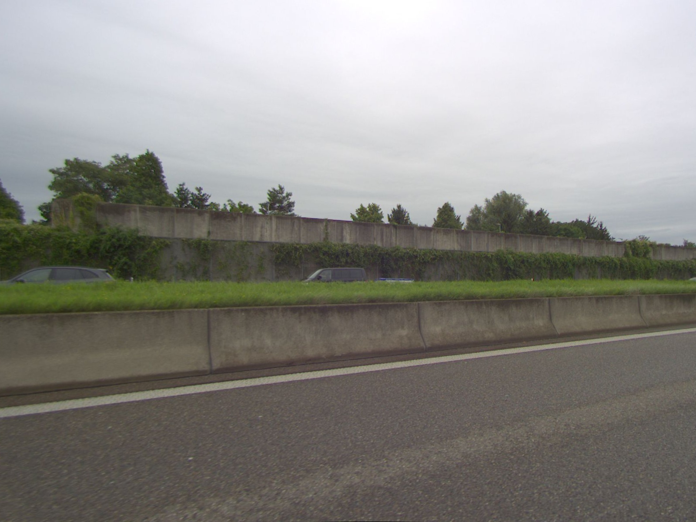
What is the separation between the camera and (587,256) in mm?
55481

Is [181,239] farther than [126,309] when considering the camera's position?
Yes

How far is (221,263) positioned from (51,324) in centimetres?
2982

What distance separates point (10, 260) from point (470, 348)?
31.1 meters

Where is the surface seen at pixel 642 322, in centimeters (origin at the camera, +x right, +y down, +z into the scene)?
(753, 152, 1051)

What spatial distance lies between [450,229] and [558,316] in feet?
122

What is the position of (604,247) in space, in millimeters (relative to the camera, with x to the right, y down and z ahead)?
(36245, -1851, 58482)

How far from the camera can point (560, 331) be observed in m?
8.95

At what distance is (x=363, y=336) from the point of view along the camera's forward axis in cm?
683

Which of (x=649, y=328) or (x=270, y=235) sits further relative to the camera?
(x=270, y=235)

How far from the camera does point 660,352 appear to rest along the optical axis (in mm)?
7166

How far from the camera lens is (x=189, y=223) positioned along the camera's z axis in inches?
1326

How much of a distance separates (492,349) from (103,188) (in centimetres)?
4552

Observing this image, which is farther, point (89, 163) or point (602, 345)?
point (89, 163)

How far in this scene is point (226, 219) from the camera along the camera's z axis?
115ft

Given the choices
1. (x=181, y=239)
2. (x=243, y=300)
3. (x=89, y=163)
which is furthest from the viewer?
(x=89, y=163)

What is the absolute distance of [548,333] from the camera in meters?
8.75

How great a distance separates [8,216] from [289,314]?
3084 cm

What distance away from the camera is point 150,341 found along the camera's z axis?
18.1 ft

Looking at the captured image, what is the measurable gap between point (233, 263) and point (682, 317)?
29.8 m

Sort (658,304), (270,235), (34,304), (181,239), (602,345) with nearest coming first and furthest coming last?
1. (34,304)
2. (602,345)
3. (658,304)
4. (181,239)
5. (270,235)

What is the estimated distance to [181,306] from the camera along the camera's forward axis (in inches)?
230

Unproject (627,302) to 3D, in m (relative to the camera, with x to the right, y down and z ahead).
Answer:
(7.14, 1.02, 10.54)
